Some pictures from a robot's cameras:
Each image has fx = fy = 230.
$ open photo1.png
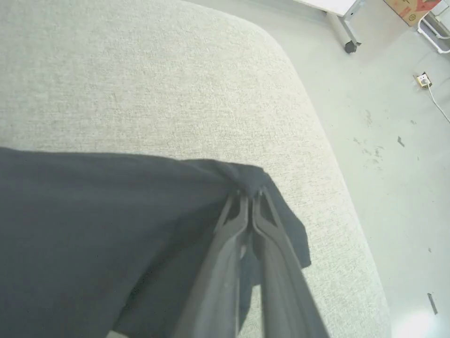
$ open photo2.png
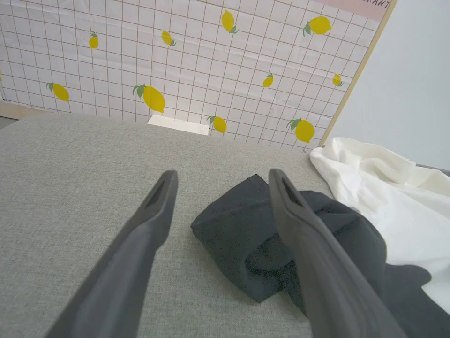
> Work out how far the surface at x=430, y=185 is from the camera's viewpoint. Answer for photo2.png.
Estimated at 374 mm.
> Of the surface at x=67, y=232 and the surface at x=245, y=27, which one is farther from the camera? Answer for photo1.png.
Looks like the surface at x=245, y=27.
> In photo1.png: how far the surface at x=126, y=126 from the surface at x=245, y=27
Estimated: 251 mm.
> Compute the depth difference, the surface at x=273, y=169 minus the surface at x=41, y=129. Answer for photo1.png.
The surface at x=273, y=169 is 67 mm farther back.
